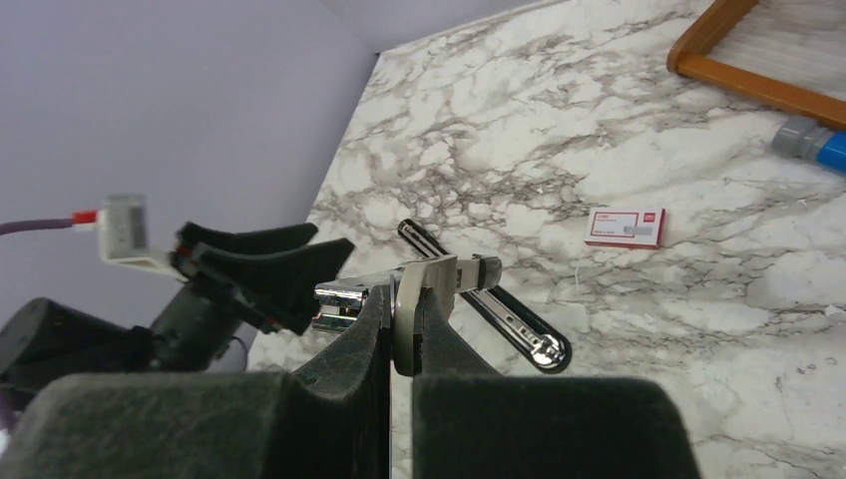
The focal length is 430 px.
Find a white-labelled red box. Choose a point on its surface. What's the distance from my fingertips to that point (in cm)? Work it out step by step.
Where the fingertips would meet: pixel (410, 297), depth ~ 14.9 cm
White-labelled red box: pixel (621, 227), depth ~ 42.8 cm
Ahead = object depth - fingertip depth = 42.8 - 14.9 = 27.9 cm
Right of the fingertips ~ 19.9 cm
Down from the fingertips ~ -3.4 cm
Straight-line distance = sqrt(ahead**2 + right**2 + down**2) = sqrt(27.9**2 + 19.9**2 + (-3.4)**2) = 34.4 cm
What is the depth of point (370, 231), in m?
0.680
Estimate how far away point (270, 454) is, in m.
0.032
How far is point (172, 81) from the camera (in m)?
0.667
